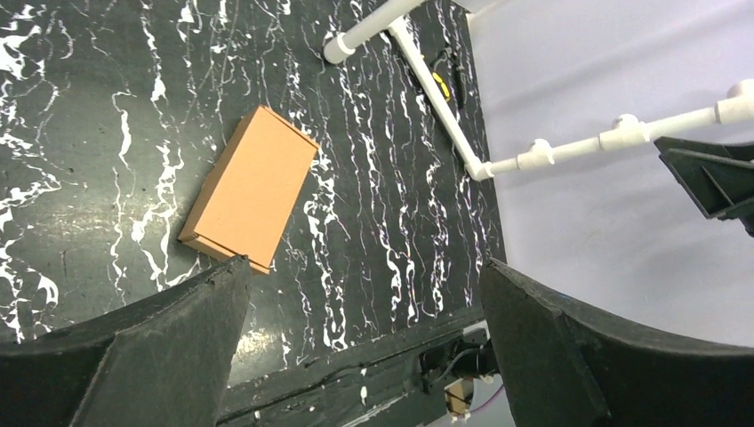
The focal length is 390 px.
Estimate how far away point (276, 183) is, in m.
0.459
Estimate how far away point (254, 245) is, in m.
0.428
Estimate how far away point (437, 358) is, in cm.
67.5
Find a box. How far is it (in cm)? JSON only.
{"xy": [236, 220], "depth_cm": 41.8}
